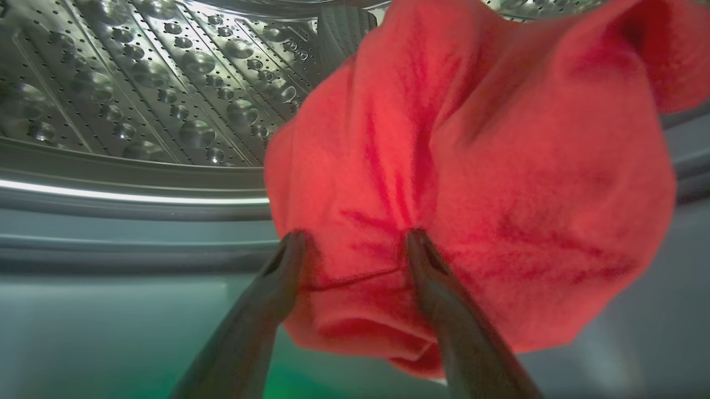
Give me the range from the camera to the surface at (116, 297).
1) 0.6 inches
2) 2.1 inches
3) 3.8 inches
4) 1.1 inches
3
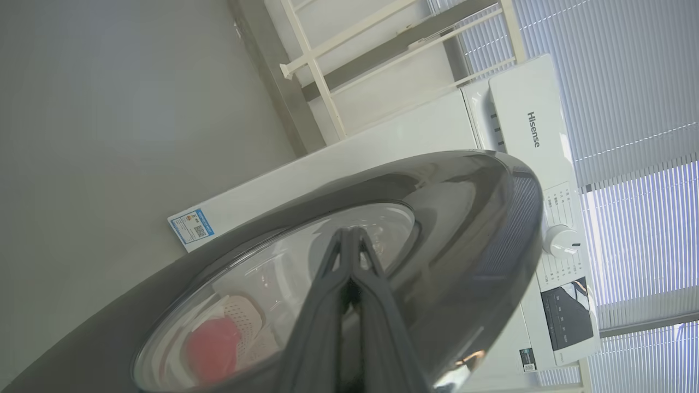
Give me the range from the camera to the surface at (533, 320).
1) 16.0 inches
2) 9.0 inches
1
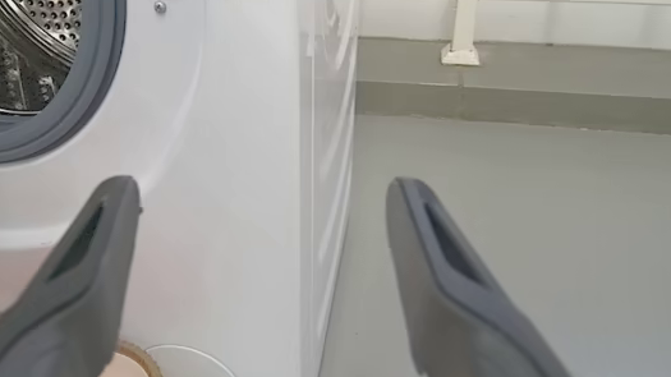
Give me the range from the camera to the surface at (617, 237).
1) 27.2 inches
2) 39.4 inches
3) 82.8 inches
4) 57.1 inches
2
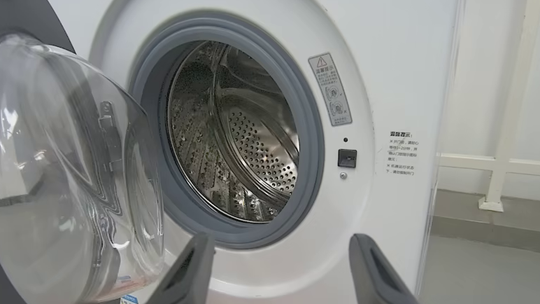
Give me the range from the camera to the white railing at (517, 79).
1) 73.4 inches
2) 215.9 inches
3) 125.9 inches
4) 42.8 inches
4
